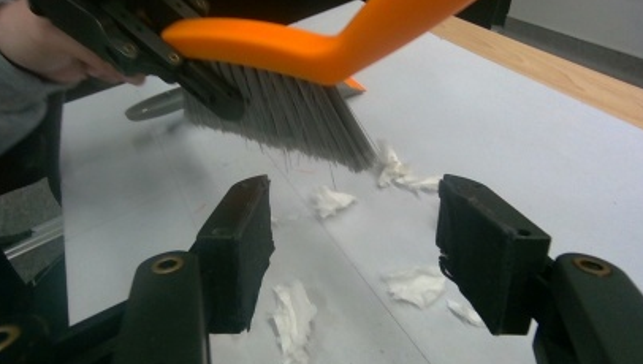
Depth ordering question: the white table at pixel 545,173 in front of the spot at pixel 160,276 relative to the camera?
No.
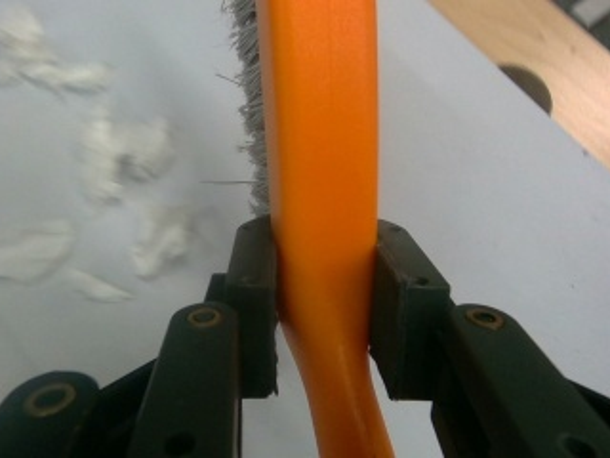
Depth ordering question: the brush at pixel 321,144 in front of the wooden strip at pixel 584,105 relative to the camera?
Yes.
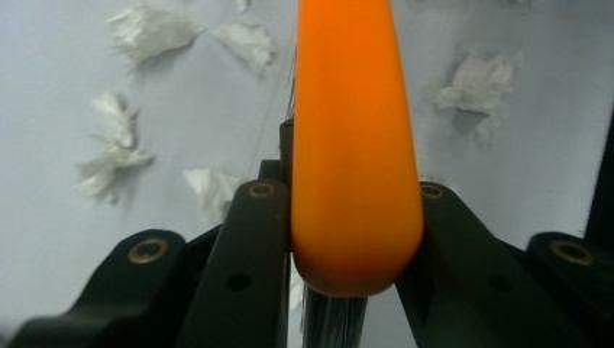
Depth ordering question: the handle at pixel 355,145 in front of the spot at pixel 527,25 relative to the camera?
Yes.
